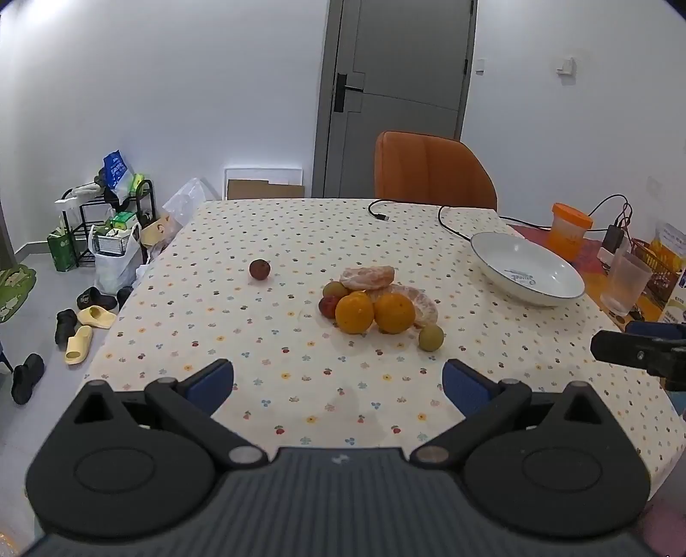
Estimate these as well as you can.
In this photo, does point [298, 426] lie less than 0.12 m from the point the shot was taken from?

No.

Quick check: how far is point [345, 12] from point [98, 266]? No need to be exact.

2.0 m.

depth from camera for point [224, 219]
No need to be exact.

0.5 m.

Give me the range from the camera to point [98, 266]. No need to be exact.

1.4 m.

Say the depth of point [473, 57]. No need to be exact.

1.5 m.

Estimate the depth separation of point [308, 167] relative to point [257, 100]. No need to be exact.

0.3 m.

Is the gap between the camera and point [345, 12] smaller than 2.7 m?

Yes.

